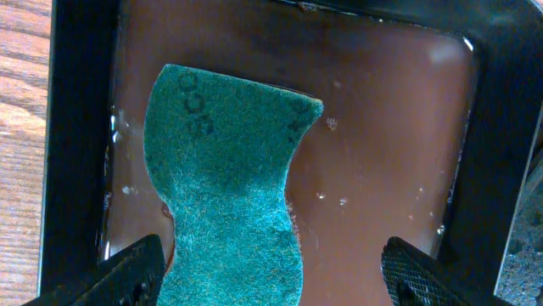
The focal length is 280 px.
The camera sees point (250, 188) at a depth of 0.114 m.
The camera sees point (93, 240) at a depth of 0.127 m.
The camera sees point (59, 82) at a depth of 0.095 m.
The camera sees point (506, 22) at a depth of 0.114 m.
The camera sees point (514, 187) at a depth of 0.115 m.
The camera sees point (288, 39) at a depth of 0.131 m.
